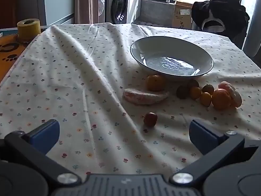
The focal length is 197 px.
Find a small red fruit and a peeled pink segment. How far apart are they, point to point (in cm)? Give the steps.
Small red fruit: at (151, 119), depth ≈ 30.8 cm
Peeled pink segment: at (145, 96), depth ≈ 35.0 cm
Gap across the image ≈ 3.2 cm
Depth gap = 35.0 − 30.8 = 4.2 cm
Total distance = √(gap across the image² + depth gap²) = √(3.2² + 4.2²) = 5.3 cm
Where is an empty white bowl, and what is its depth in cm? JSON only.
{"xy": [204, 63], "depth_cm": 46.3}
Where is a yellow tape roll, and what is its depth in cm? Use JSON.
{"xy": [29, 28], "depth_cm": 56.7}
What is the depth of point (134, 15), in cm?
274.6
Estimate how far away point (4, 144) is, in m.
0.079
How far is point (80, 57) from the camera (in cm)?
47.3
